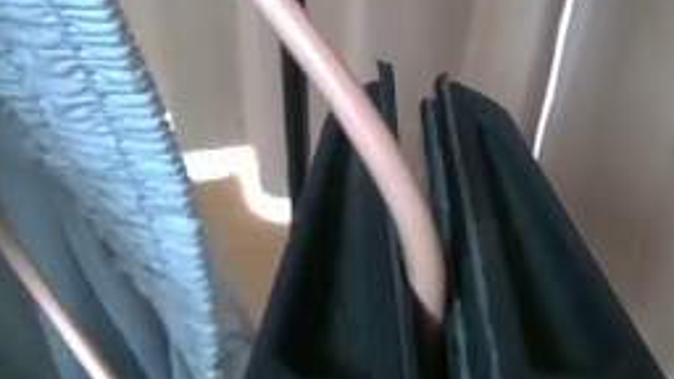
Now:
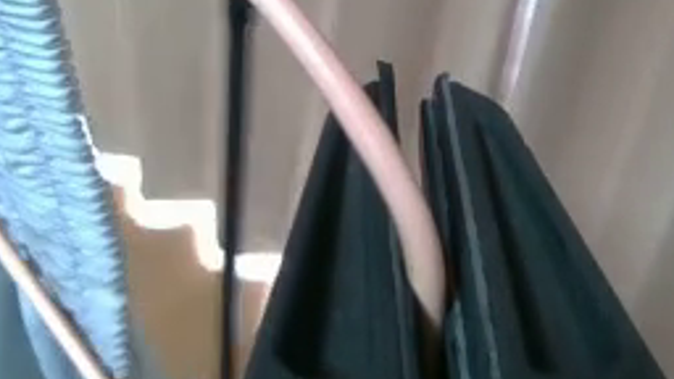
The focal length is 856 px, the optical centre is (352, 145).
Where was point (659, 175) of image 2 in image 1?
out of view
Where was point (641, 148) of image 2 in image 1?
out of view
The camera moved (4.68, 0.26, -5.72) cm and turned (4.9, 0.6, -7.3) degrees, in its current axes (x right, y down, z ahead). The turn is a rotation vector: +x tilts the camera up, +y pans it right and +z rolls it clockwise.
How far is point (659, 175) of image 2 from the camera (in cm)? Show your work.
In image 1: out of view, so can't triangulate
Depth by eye ~ 79.2 cm
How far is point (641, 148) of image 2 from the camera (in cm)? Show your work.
In image 1: out of view, so can't triangulate
Depth by eye ~ 78.7 cm
